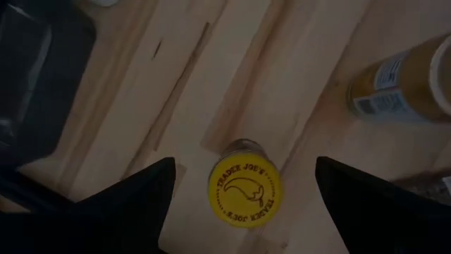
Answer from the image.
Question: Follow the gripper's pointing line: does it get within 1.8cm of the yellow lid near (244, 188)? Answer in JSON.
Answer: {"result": false}

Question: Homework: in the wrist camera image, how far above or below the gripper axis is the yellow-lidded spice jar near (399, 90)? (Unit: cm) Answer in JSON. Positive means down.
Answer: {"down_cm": -2.7}

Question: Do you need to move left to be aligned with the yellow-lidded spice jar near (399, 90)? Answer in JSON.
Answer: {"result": false}

